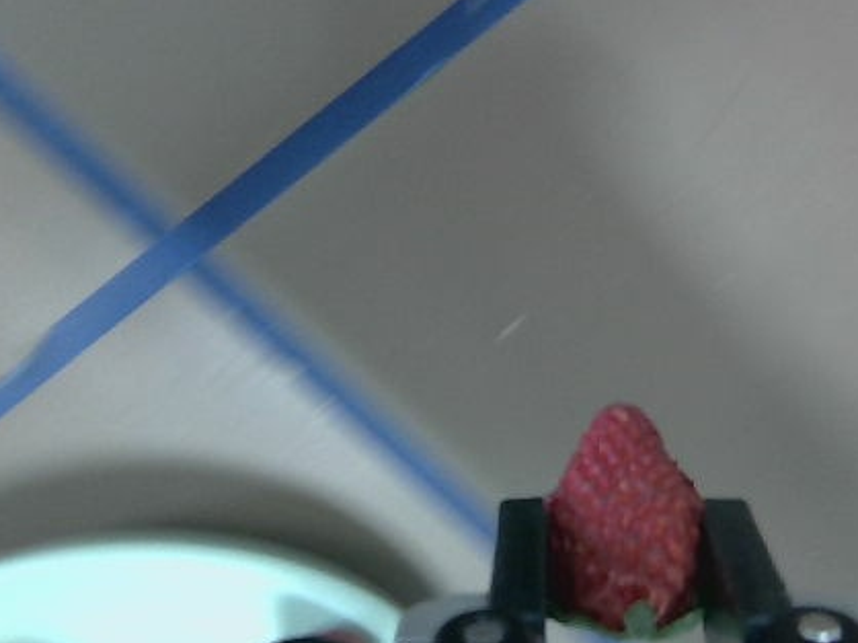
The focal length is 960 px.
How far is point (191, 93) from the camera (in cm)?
22.1
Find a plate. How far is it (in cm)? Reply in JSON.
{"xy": [146, 615], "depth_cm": 26.6}
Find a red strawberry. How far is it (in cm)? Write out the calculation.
Position in the image: (620, 508)
Edge pixels: (624, 405), (624, 629)
Size in the image = 629 - 405 = 224 px
True size ≈ 3.7 cm
Depth = focal length × true size / size in the image = 960 × 3.7 / 224 = 15.9 cm
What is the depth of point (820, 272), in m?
0.28
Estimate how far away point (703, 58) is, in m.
0.24
